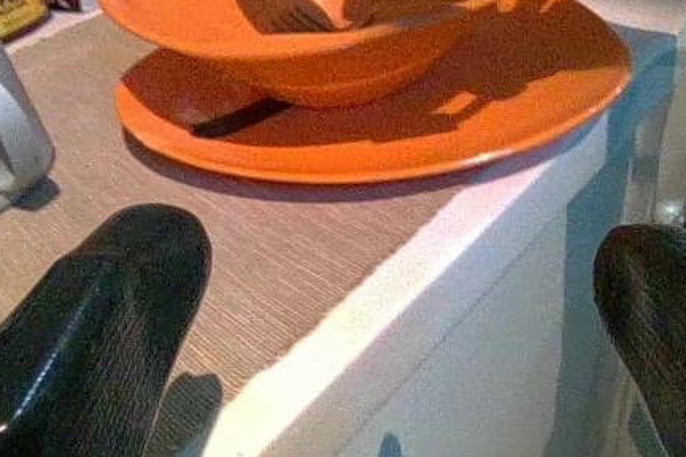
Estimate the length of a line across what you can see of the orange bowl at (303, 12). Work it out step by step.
True size ~ 14.2 cm
Endpoints: (117, 23), (495, 2)
Size in pixels = sqrt((495 - 117)**2 + (23 - 2)**2) = 379 px
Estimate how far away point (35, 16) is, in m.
0.431
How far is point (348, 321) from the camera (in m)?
0.200
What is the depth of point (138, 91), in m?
0.295
